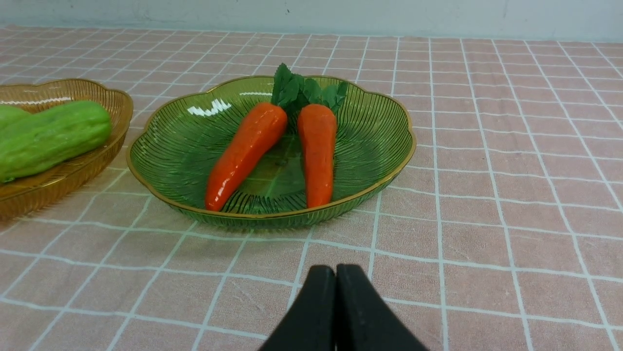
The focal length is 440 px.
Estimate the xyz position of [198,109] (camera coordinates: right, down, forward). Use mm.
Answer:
(-127, -77, 458)

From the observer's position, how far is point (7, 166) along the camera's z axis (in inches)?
15.07

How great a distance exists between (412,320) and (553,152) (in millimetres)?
252

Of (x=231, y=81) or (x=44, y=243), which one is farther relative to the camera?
(x=231, y=81)

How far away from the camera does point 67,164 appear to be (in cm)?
42.6

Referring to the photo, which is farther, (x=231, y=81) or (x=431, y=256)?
(x=231, y=81)

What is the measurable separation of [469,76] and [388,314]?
0.555m

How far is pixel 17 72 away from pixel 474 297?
66.6 centimetres

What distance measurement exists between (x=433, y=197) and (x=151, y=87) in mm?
403

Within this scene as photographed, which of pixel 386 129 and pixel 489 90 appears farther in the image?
pixel 489 90

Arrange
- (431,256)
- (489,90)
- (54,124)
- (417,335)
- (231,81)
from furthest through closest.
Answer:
(489,90) > (231,81) > (54,124) > (431,256) > (417,335)

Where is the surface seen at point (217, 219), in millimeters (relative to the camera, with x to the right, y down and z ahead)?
(-73, 25, 314)

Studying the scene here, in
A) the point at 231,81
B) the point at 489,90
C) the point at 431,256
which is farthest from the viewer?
the point at 489,90

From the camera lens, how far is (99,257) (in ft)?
1.077

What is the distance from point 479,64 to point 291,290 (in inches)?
18.45

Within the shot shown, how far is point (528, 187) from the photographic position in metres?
0.382

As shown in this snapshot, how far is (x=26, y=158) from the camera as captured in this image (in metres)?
0.393

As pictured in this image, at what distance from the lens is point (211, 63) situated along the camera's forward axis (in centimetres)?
64.8

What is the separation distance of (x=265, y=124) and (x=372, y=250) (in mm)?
171

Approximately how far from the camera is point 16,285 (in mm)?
307

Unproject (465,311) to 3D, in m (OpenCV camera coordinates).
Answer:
(0.091, 0.081, 0.280)

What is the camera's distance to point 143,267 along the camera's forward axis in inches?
12.48

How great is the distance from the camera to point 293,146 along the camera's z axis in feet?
1.470
